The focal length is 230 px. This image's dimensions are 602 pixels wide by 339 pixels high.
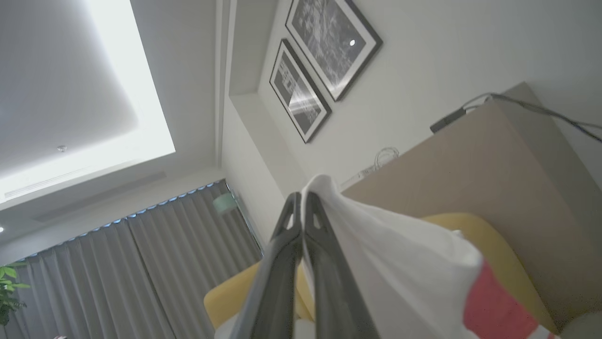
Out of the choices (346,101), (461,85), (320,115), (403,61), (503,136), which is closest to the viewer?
(503,136)

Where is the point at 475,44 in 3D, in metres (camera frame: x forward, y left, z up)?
(0.715, -0.569, 0.381)

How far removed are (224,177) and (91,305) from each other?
6.256 feet

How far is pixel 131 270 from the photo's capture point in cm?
240.3

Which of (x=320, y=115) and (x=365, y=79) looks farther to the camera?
(x=320, y=115)

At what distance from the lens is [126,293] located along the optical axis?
7.542 feet

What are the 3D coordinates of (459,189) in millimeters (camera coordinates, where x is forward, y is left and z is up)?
(667, -472, -80)

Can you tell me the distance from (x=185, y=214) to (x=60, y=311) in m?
1.418

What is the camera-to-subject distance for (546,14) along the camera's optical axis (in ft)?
1.772

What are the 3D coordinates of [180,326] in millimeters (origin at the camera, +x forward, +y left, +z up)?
(2340, 1245, -1726)

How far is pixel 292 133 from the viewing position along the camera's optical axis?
1968 mm

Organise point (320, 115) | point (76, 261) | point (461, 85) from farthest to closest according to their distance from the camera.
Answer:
point (76, 261) → point (320, 115) → point (461, 85)

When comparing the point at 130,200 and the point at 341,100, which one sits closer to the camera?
the point at 341,100

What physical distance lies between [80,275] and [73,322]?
429mm

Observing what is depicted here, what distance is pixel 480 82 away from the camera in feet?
2.437

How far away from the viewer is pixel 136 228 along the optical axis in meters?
2.599

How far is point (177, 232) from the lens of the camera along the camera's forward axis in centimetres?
273.2

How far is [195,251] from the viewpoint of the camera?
2.705 metres

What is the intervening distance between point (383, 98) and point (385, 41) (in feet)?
0.813

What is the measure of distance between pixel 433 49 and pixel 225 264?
288.2cm

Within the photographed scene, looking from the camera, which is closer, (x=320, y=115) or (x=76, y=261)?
(x=320, y=115)

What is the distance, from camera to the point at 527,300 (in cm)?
44.8

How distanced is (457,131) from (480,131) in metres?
0.055
